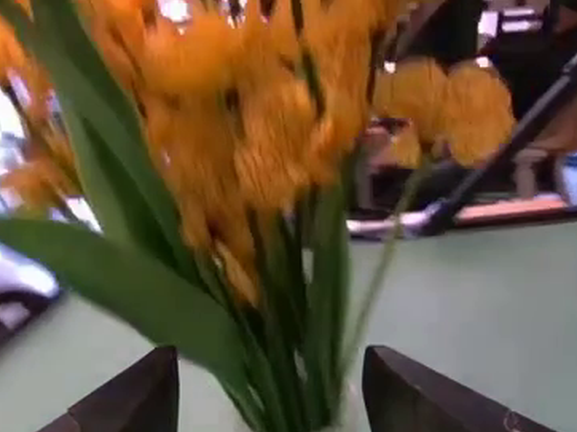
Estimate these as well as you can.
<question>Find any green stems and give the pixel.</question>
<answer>(298, 333)</answer>
